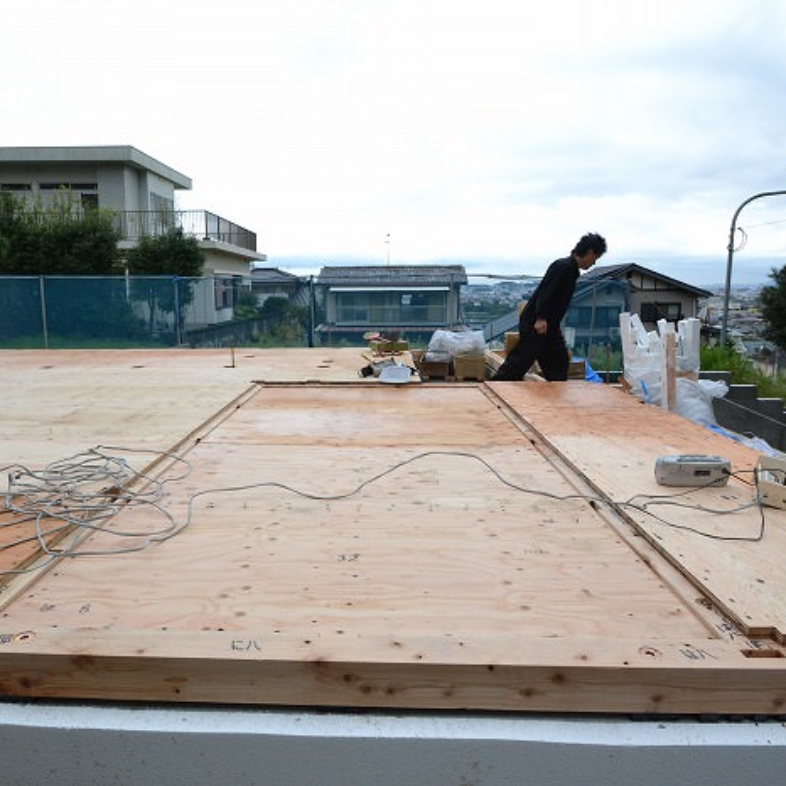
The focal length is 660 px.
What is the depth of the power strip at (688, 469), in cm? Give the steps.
Edge pixels: (654, 471), (731, 471)
Real span ≈ 28.4 cm
Span in pixels = 731 − 654 = 77 px
Distance from the camera = focal length × real span ÷ span in pixels = 660 × 28.4 ÷ 77 = 243.4 cm
